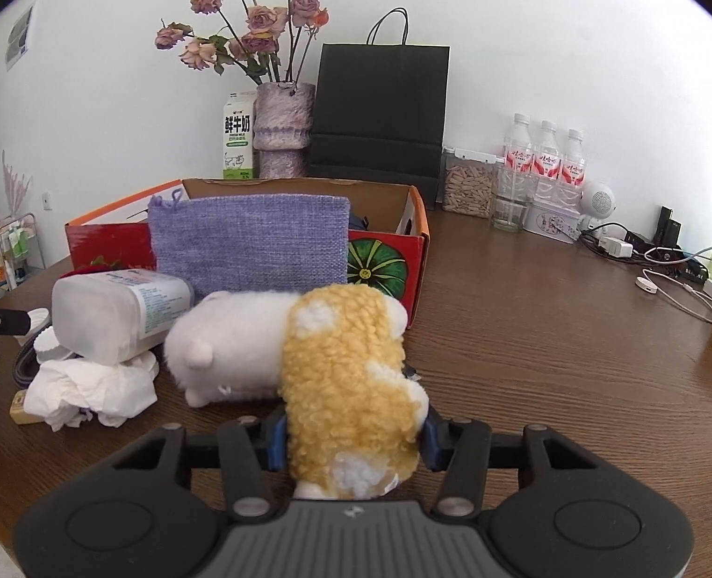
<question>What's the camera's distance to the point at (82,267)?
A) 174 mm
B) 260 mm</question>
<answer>B) 260 mm</answer>
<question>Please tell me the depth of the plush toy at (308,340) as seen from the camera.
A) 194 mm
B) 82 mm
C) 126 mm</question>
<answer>C) 126 mm</answer>
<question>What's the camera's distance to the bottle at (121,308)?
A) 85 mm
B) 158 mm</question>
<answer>B) 158 mm</answer>
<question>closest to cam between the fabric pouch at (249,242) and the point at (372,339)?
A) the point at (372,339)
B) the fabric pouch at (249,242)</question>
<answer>A) the point at (372,339)</answer>
